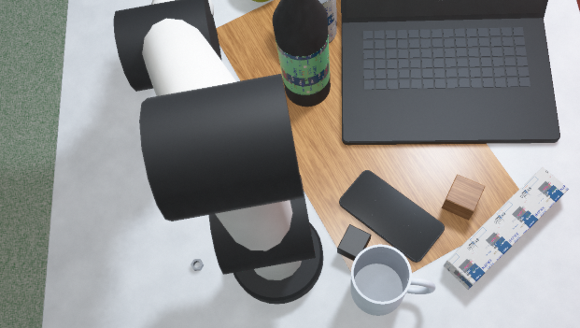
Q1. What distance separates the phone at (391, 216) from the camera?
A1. 35.3 inches

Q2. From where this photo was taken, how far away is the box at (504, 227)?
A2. 33.3 inches

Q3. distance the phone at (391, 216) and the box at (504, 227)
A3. 6.3 inches

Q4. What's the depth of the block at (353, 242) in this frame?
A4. 34.0 inches

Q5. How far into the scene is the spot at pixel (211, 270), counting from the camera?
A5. 35.4 inches

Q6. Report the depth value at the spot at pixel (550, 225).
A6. 34.6 inches

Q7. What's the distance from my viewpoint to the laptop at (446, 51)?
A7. 38.9 inches

